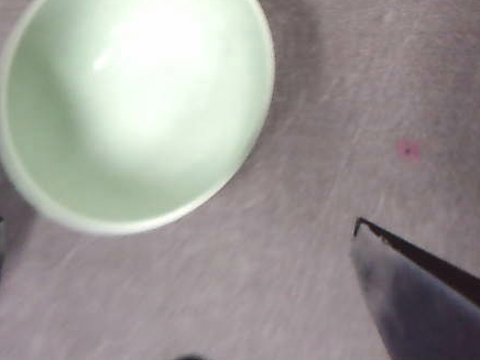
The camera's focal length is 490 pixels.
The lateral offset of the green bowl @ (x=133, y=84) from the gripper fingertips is 2.8 centimeters to the left.
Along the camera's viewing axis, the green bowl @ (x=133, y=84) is 28.7 centimeters out.
